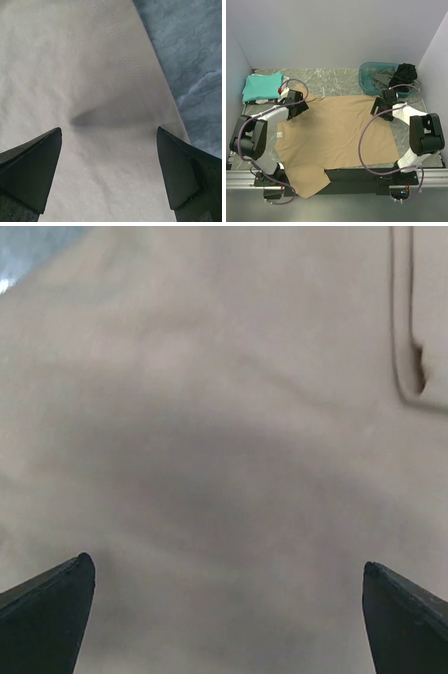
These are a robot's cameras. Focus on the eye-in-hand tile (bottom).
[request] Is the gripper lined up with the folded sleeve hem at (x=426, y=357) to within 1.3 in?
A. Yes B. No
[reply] B. No
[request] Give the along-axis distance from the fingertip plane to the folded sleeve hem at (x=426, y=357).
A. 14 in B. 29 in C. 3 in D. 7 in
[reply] C. 3 in
